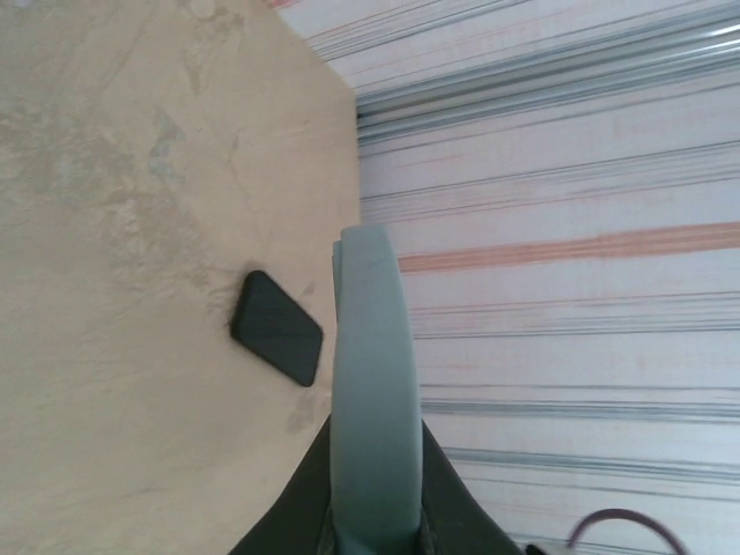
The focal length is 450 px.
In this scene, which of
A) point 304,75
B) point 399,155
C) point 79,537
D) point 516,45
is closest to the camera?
point 79,537

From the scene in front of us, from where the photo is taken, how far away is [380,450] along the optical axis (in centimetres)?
6.4

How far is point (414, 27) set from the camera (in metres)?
0.557

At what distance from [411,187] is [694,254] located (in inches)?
15.97

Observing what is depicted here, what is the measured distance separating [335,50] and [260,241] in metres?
0.308

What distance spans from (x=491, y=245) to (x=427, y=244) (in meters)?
0.101

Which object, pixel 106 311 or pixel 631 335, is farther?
pixel 631 335

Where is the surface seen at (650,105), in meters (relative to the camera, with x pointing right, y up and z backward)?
(0.391, 0.232, -0.612)

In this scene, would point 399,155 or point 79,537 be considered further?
point 399,155

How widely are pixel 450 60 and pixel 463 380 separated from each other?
46.9 centimetres

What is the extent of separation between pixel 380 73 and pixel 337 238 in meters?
0.258

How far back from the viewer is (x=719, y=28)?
0.563 metres

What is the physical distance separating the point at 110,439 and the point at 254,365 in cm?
15.7

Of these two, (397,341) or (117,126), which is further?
(117,126)

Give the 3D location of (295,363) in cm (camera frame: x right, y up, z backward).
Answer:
(-7.5, -9.5, -48.2)

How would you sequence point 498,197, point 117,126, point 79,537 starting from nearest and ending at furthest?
point 79,537 < point 117,126 < point 498,197

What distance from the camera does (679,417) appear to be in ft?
1.909

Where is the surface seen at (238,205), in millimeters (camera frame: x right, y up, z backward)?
(-121, 66, -429)

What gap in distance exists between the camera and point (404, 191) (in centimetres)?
74.3

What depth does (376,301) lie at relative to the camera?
0.078m

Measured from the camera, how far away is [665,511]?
58.2 cm

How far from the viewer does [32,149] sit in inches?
10.20

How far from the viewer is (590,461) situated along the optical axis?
61.8 cm
